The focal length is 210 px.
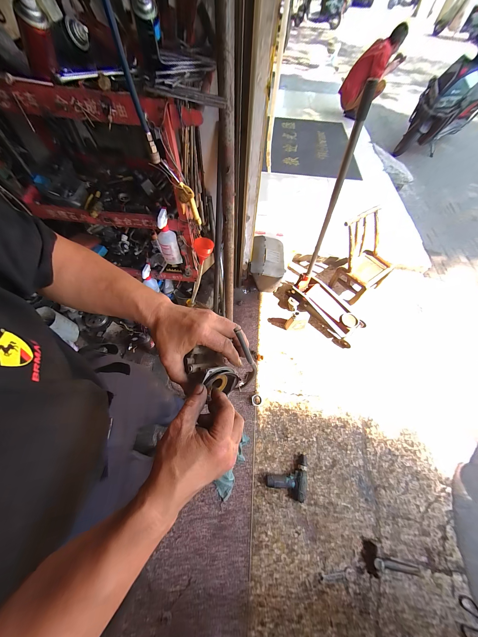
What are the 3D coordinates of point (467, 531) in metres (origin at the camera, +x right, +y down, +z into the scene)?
(1.026, 0.958, 0.929)

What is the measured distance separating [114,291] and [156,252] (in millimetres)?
852

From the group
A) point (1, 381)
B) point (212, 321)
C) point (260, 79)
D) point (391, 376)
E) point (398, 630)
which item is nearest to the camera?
point (1, 381)

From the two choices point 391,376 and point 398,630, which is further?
point 391,376

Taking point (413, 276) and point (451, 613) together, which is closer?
point (451, 613)

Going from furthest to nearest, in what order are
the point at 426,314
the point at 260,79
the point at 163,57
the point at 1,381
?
the point at 426,314 > the point at 260,79 > the point at 163,57 > the point at 1,381

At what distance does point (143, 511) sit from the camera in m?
0.195

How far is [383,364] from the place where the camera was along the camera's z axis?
4.224 feet

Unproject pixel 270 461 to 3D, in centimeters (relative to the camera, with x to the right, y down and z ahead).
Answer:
(15.8, 71.8, 103.9)

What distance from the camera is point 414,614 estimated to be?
0.812 m

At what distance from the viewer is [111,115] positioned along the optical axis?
52.8 centimetres

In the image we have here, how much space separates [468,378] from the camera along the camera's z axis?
1.319 meters

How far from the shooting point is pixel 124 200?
858 mm

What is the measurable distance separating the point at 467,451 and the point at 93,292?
1.754 meters

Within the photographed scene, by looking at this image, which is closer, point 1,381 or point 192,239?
point 1,381

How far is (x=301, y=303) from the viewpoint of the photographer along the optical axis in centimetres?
139.1

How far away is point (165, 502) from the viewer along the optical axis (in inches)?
7.83

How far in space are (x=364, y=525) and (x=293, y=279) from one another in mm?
1403

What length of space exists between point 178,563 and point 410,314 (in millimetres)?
1864

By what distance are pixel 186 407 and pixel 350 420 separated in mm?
1205

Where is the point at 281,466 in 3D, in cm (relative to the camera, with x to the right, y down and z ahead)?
(21.1, 73.7, 103.1)

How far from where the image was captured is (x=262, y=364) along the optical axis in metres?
1.271

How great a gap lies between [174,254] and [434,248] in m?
2.335
